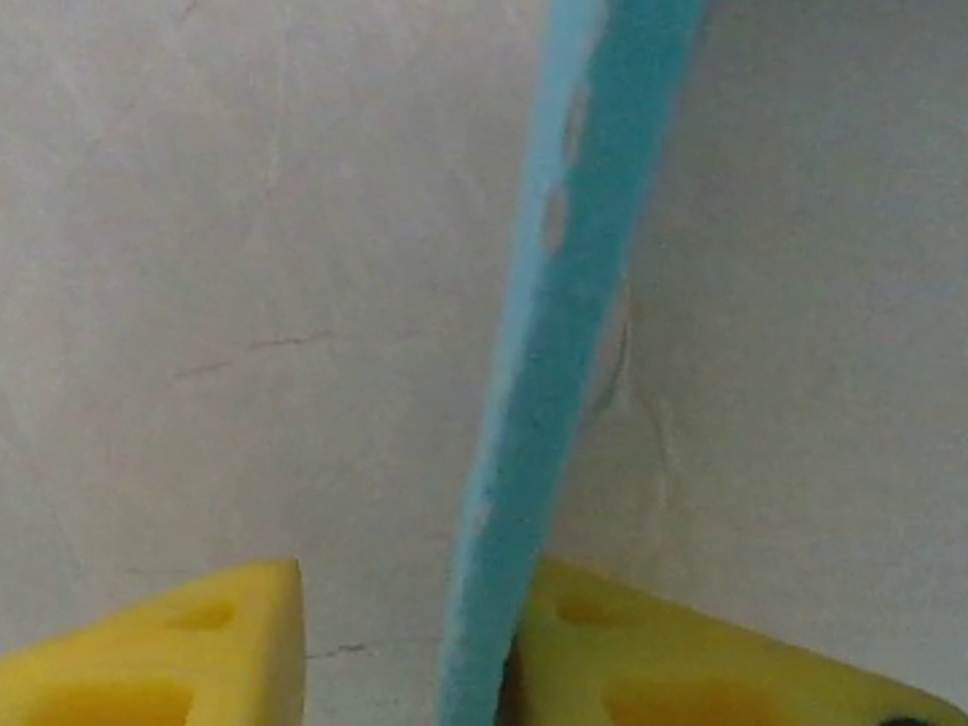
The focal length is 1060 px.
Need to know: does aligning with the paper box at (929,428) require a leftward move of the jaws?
no
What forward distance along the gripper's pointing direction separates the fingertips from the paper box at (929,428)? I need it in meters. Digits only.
0.033
